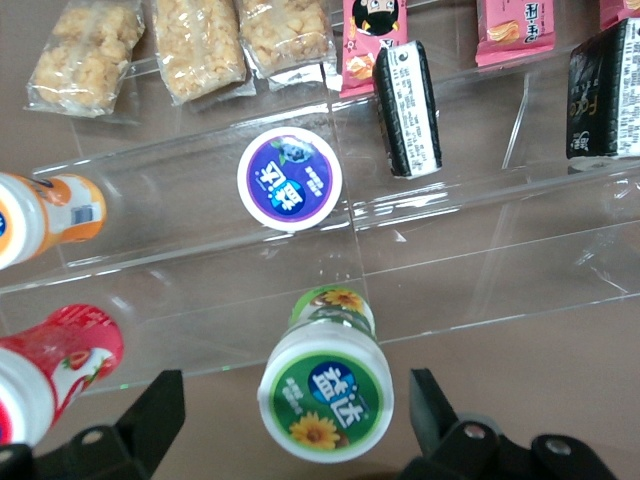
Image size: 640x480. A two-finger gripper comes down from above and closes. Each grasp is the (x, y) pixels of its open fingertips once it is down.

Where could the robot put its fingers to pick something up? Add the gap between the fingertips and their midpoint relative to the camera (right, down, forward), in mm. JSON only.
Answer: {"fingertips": [[291, 114], [300, 242]], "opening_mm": 76, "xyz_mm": [-17, -36, 229]}

